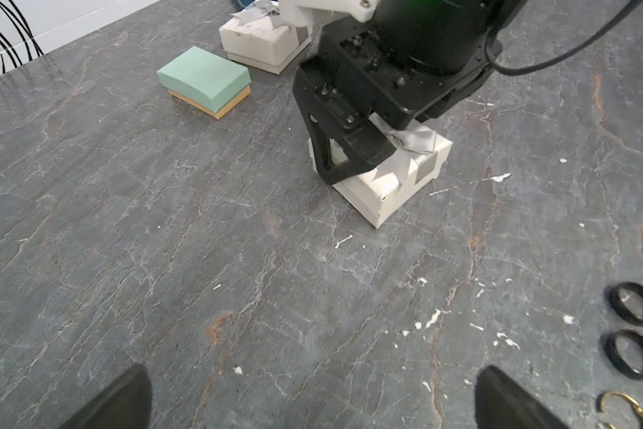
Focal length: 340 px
Is 7 centimeters more than the distance from the fingertips to the white taped cardboard box at (379, 190)?
=> Nope
